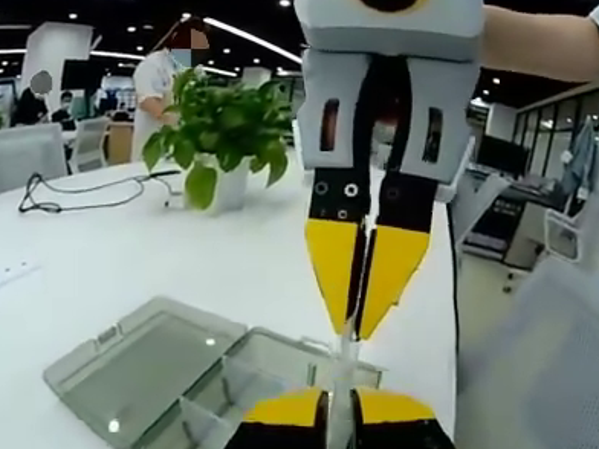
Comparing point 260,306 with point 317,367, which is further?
point 260,306

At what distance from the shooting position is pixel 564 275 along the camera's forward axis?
22.5cm

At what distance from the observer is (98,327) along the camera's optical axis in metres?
0.288

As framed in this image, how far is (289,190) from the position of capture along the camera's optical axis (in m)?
0.986

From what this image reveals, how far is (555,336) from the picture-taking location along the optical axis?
207 mm

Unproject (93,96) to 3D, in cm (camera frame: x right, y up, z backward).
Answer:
(-240.1, 149.0, -295.6)

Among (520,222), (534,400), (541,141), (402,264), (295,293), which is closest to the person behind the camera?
(402,264)

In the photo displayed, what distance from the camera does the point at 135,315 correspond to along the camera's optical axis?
0.904 ft

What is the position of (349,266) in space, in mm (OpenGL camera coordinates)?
(19, -16, -120)

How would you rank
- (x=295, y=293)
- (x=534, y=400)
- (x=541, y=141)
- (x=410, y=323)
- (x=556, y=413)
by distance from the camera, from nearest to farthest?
(x=556, y=413) < (x=534, y=400) < (x=410, y=323) < (x=295, y=293) < (x=541, y=141)

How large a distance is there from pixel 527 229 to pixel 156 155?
296.9 centimetres

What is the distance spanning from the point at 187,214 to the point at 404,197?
1.991ft

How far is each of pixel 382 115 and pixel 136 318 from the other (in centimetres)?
27.5

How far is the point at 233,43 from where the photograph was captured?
15.941ft

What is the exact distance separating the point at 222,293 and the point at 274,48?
5.514 m

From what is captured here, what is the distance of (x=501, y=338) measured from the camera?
0.908 ft

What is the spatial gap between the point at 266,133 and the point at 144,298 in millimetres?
413

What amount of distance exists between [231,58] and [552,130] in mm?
5515

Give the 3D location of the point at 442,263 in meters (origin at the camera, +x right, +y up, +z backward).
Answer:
(0.273, -0.073, -0.572)

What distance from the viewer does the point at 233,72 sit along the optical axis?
201.73 inches

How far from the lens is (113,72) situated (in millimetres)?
4248

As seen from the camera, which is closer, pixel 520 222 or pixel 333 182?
pixel 333 182

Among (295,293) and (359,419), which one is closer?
(359,419)
